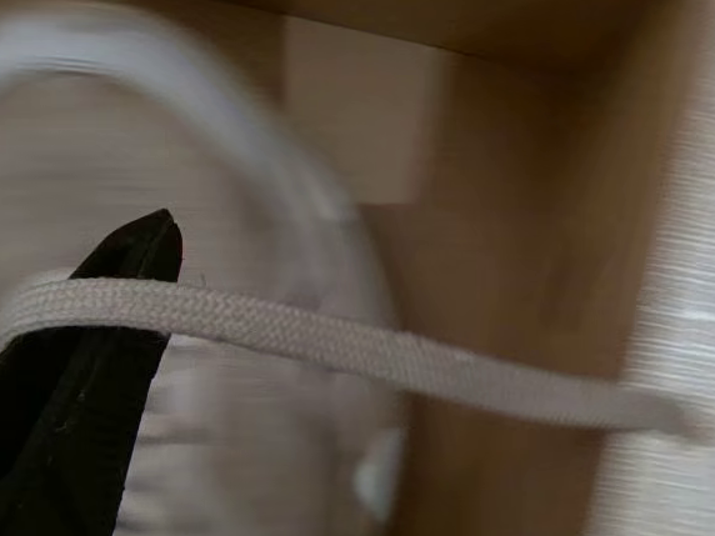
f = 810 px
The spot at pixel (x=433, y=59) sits 240 mm from the camera.
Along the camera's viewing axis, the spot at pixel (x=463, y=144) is 240 mm out.
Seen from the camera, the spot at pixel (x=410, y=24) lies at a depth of 221 mm.
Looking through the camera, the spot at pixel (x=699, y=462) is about 230 mm away.
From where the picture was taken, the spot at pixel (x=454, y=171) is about 241 mm away.
